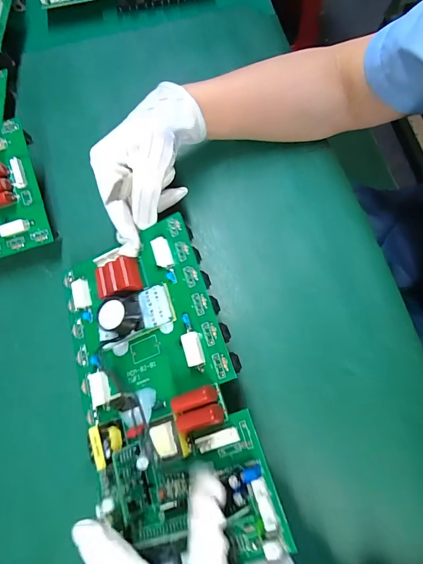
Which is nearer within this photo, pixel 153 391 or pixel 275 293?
pixel 153 391

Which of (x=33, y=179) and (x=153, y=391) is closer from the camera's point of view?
(x=153, y=391)

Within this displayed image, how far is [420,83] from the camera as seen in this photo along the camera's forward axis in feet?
0.884

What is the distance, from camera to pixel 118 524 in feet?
0.788

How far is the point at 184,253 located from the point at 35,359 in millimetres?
178

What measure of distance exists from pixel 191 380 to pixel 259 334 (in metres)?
0.104

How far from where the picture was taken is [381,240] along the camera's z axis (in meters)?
0.426

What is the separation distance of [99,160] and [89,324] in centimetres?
13.7

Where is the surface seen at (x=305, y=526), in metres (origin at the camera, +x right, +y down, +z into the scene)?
(0.071, 0.179, 0.287)

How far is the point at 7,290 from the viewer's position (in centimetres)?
33.9

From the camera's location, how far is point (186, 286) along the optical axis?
0.267m

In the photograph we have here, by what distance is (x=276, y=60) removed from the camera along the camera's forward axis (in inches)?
12.37

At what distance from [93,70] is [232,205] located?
0.887 ft

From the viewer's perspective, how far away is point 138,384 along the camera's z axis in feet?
0.880

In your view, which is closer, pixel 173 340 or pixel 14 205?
pixel 173 340

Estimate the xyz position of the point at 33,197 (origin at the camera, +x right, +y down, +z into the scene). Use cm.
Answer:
(-16.8, -8.3, 30.9)

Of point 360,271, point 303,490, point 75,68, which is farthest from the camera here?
point 75,68

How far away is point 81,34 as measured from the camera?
1.352 ft

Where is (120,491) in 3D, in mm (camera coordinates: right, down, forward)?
(-58, 128, 235)

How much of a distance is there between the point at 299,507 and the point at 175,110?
33.8 cm

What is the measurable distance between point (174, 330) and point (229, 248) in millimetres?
113

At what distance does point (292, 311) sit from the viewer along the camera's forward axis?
1.102 feet

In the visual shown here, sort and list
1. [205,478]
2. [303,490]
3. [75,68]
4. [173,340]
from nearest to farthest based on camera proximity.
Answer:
[205,478] → [173,340] → [303,490] → [75,68]
